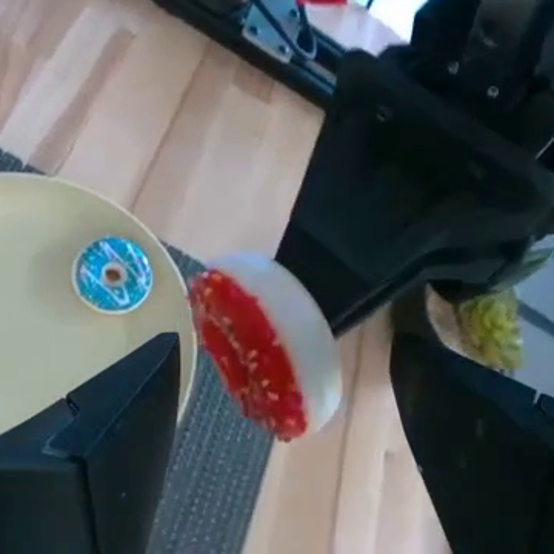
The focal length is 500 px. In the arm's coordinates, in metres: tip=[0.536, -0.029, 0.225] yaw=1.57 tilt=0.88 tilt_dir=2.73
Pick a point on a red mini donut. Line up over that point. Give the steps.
Red mini donut: pixel (250, 367)
Going straight down, the gripper lands at: (280, 371)
Offset right in the picture ≈ -0.004 m
Offset up in the picture ≈ 0.003 m
Picture right, in the arm's axes = (cos(yaw), sin(yaw)) = (cos(1.57), sin(1.57)) = (0.001, 1.000)
Picture up, in the arm's axes = (-sin(yaw), cos(yaw)) = (-1.000, 0.001)
Move = offset right × picture right + offset up × picture up = -0.004 × (0.001, 1.000) + 0.003 × (-1.000, 0.001) = (-0.003, -0.004) m
New position = tip + move = (0.536, -0.029) + (-0.003, -0.004) = (0.533, -0.033) m
Distance to move = √((-0.003)² + (-0.004)²) = 0.005 m
Lined up to begin with (within 0.02 m)? 0.005 < 0.02, so yes
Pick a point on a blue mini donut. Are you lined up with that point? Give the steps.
Blue mini donut: pixel (114, 274)
Going straight down, the gripper lands at: (280, 371)
Offset right in the picture ≈ -0.010 m
Offset up in the picture ≈ 0.101 m
Picture right, in the arm's axes = (cos(yaw), sin(yaw)) = (cos(1.57), sin(1.57)) = (0.001, 1.000)
Picture up, in the arm's axes = (-sin(yaw), cos(yaw)) = (-1.000, 0.001)
Move = offset right × picture right + offset up × picture up = -0.010 × (0.001, 1.000) + 0.101 × (-1.000, 0.001) = (-0.101, -0.010) m
New position = tip + move = (0.536, -0.029) + (-0.101, -0.010) = (0.435, -0.039) m
Distance to move = √((-0.101)² + (-0.010)²) = 0.101 m
Lined up (within 0.02 m)? 0.101 ≥ 0.02, so no
